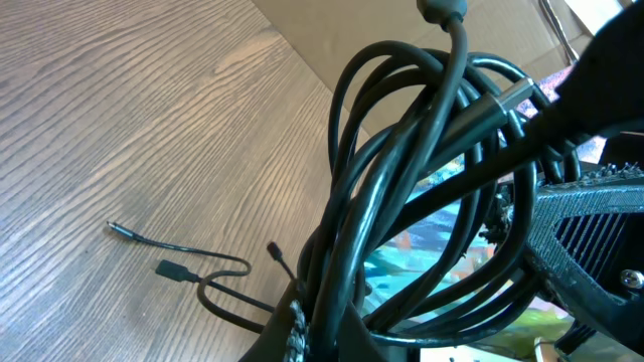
Prompt: Please estimate how far the surface at (600, 258) lies from the surface at (266, 320).
Response: 41.3 cm

Prompt: What's the distance from my viewpoint to the surface at (617, 122)?
Response: 7.6 cm

Prompt: From the camera's point of view, which is nearer: the surface at (266, 320) or the surface at (600, 258)?
Response: The surface at (600, 258)

Prompt: depth check: the surface at (594, 247) vs the surface at (446, 80), which is farther
Response: The surface at (594, 247)

Prompt: Camera distance of the surface at (575, 138)?
Response: 8.6 cm

Prompt: Guess how far the surface at (251, 74) is from the lens.
Response: 62.2 cm

